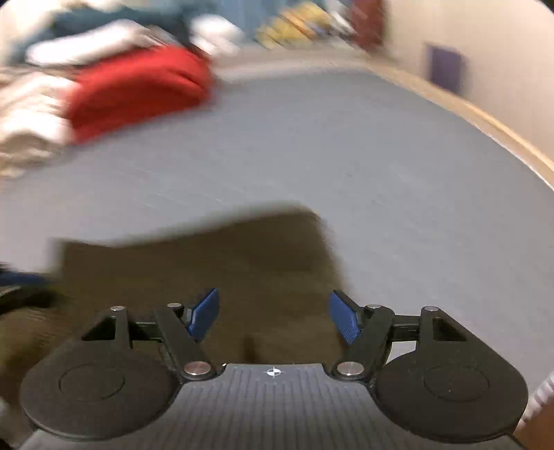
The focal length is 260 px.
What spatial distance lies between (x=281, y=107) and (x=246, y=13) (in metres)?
1.385

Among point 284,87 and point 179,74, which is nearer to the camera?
point 179,74

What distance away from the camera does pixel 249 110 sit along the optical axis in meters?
0.793

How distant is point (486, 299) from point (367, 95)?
89.0cm

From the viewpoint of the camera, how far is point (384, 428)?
3.8 centimetres

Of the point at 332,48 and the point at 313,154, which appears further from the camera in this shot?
the point at 332,48

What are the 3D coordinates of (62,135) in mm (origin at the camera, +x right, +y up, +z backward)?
(-860, 394, -738)

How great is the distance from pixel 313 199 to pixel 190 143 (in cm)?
40.2

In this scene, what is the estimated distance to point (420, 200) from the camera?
1.370 feet

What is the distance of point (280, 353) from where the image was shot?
0.223m

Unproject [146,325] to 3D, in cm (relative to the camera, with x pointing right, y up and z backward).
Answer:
(-4.4, -3.2, -7.8)

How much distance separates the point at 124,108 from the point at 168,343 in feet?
3.236

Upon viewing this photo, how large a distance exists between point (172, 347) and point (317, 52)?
1.550 m

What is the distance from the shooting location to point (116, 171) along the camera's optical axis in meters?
0.592

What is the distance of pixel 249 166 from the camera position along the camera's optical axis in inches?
20.71

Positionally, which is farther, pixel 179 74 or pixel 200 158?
pixel 179 74

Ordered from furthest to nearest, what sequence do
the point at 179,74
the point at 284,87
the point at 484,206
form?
the point at 284,87 → the point at 179,74 → the point at 484,206

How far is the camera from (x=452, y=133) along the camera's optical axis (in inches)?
25.17

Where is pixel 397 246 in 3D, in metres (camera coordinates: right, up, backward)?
(0.178, -0.020, -0.350)

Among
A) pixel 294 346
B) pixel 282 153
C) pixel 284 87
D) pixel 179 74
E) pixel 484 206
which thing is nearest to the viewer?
pixel 294 346

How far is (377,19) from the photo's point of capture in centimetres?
99.0

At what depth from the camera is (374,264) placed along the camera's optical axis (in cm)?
33.1

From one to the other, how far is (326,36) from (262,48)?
16.34 inches
